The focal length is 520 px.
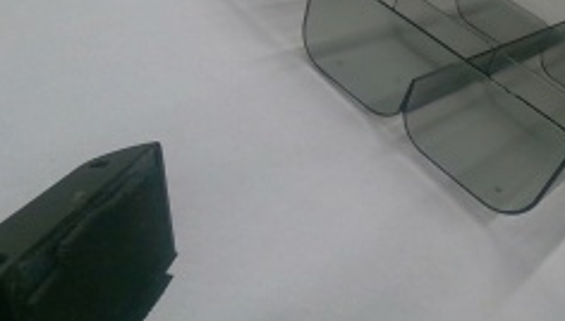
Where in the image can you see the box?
(487,68)

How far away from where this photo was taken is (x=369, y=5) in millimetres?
191

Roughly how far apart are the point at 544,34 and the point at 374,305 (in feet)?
0.617

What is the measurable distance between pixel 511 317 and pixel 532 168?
4.9cm

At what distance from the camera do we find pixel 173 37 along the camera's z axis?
0.735 ft

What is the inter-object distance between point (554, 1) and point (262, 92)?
0.685ft

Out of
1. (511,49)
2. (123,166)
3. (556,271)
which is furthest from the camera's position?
(511,49)

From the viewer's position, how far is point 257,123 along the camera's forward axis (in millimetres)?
196

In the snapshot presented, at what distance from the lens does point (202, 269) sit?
0.149m

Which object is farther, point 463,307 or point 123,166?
point 463,307

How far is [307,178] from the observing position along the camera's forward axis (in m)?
0.181

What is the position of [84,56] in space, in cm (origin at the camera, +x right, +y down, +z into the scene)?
(-7.1, -3.8, 20.5)

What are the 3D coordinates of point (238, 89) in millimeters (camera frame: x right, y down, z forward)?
(-16, -28, 208)

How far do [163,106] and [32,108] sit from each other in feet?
0.130

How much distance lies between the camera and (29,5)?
220 millimetres

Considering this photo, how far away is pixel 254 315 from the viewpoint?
14.2cm

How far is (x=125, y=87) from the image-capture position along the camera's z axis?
0.645 ft

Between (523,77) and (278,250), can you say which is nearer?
(278,250)
